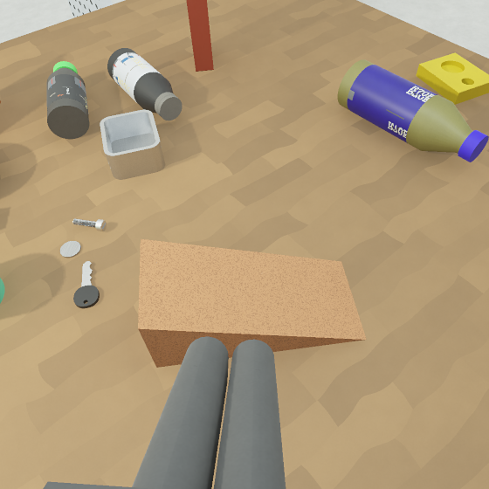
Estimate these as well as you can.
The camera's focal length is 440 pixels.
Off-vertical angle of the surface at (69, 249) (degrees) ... 90 deg
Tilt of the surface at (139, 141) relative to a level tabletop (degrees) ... 0 deg
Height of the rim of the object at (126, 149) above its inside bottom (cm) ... 3.0 cm
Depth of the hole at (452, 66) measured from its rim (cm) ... 0.6 cm
